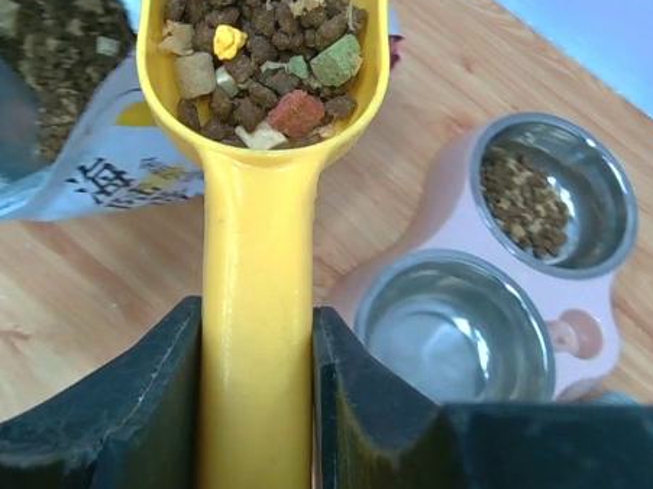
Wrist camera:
Find the distance between pixel (319,115) and the camera. I need it in centimeters. Answer: 15.4 centimeters
Is pixel (293,311) less than 5 centimeters away from where the picture was taken? Return a boolean. Answer: False
Estimate the distance from the camera to pixel (51,146). I need it in centimeters. Answer: 33.3 centimeters
What is the distance between the camera and pixel (67,129) in centimeters? Answer: 33.5 centimeters
If you measured from the camera, would pixel (322,424) or pixel (319,214) be closer? Answer: Pixel (322,424)
